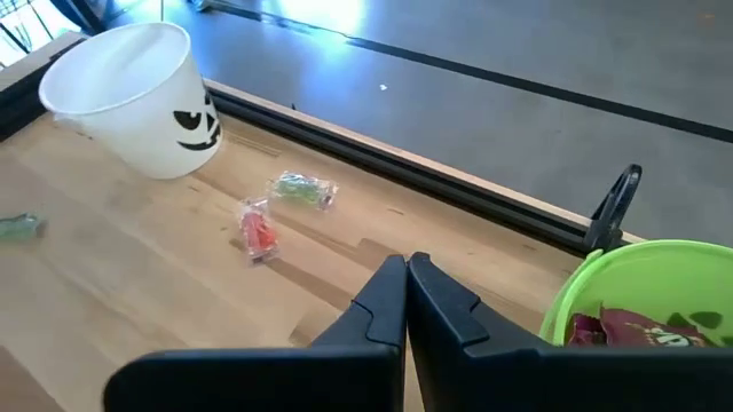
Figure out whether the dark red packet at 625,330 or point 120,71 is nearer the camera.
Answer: Looks like the dark red packet at 625,330.
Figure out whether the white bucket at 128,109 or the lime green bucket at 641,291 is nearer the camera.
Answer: Looks like the lime green bucket.
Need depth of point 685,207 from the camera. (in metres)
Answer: Its depth is about 1.286 m.
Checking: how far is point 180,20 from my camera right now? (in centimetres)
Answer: Approximately 255.7 cm.
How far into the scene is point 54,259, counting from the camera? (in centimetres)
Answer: Point 54,259 sits about 37.9 cm away.
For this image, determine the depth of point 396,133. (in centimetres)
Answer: It's roughly 164.8 cm from the lens.
